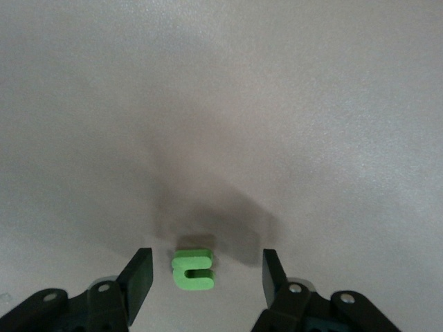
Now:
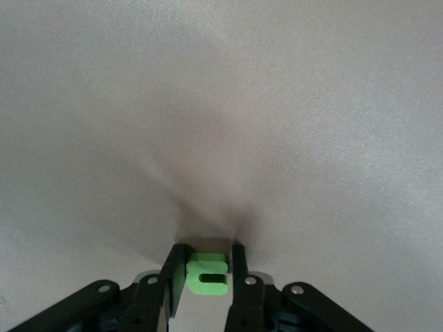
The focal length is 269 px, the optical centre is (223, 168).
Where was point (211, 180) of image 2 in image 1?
[211, 181]
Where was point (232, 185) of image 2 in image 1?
[232, 185]
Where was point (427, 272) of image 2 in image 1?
[420, 269]
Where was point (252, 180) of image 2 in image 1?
[250, 180]
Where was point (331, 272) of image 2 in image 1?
[328, 270]
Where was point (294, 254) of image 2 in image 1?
[291, 252]
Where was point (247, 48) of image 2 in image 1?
[245, 55]
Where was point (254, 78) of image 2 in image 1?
[252, 83]
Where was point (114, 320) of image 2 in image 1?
on the gripper
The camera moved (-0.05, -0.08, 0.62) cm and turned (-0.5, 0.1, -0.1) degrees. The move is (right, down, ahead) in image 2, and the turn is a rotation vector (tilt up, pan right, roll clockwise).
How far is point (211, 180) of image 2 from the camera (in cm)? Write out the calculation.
In image 1: (211, 181)
Lens distortion: small
Corrected for the turn = (211, 181) rotated by (0.5, -0.1, 0.1) degrees = (211, 179)
Shift in y = 179 - 180 = -1 px, too small to triangulate
Depth ≈ 14.6 cm
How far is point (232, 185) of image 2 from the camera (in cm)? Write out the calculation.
In image 1: (232, 185)
Lens distortion: small
Corrected for the turn = (232, 185) rotated by (0.5, -0.1, 0.1) degrees = (231, 183)
Shift in y = 183 - 185 = -2 px, too small to triangulate
Depth ≈ 14.6 cm
